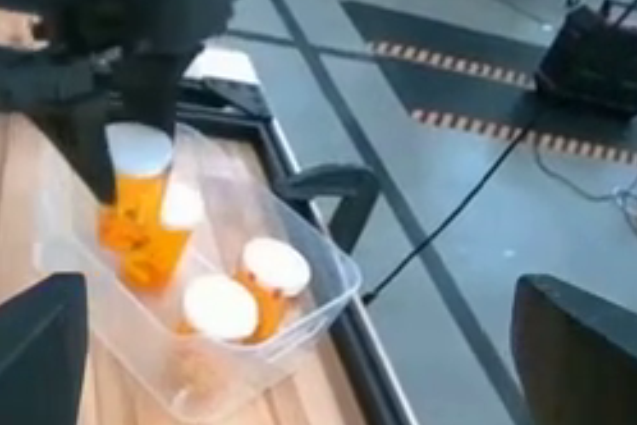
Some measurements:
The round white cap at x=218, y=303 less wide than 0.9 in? no
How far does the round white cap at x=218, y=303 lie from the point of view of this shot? Seen from the camera, the round white cap at x=218, y=303 lies at a depth of 19.5 in.
